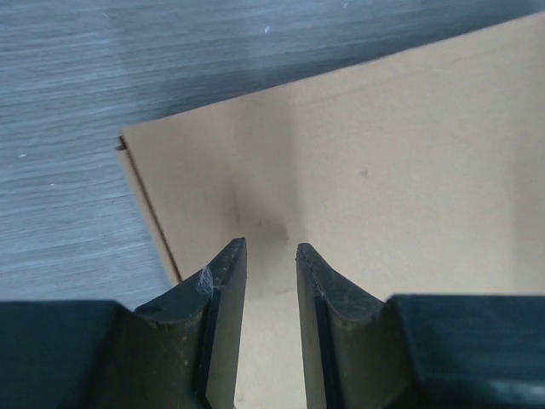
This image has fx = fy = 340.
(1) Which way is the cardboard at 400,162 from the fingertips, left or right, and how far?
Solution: From here, 7.3 cm to the right.
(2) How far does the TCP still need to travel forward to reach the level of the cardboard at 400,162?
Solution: Still 5.6 cm.
